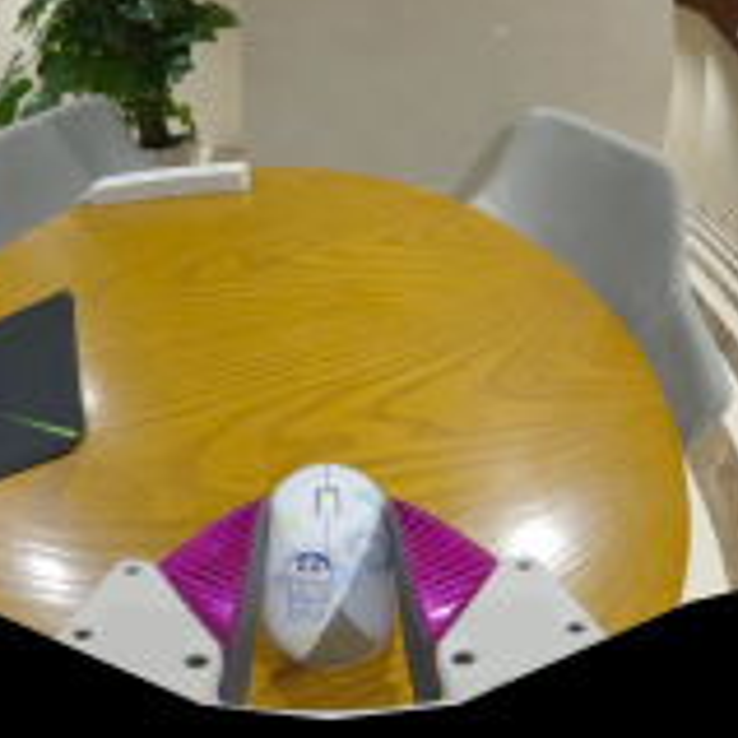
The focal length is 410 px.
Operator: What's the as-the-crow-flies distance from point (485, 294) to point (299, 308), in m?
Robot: 0.170
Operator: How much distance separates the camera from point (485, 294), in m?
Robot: 0.362
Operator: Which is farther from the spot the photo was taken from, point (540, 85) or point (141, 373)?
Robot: point (540, 85)
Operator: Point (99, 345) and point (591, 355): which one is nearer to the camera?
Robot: point (99, 345)
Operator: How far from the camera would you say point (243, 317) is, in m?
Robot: 0.309
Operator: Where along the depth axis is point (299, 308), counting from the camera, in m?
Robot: 0.322
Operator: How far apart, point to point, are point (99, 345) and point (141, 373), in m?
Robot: 0.056
